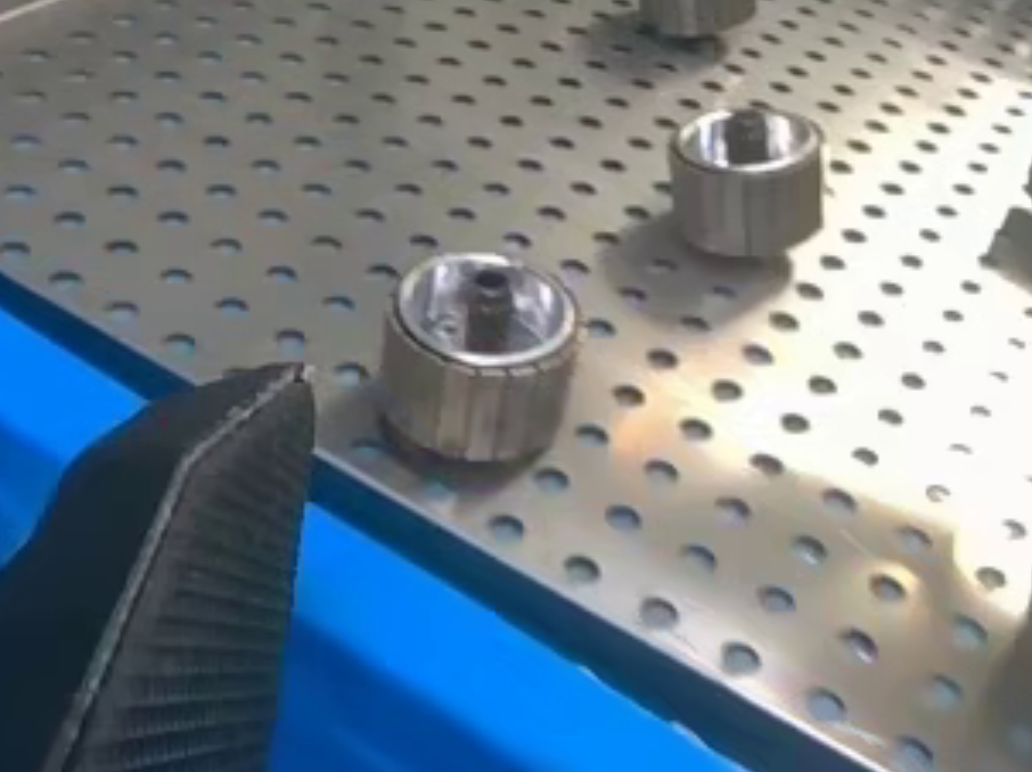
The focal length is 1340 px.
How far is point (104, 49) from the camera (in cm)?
33.8
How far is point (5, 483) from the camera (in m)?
0.156
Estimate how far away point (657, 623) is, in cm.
21.9
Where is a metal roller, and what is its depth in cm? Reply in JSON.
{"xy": [476, 333], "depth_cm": 24.1}
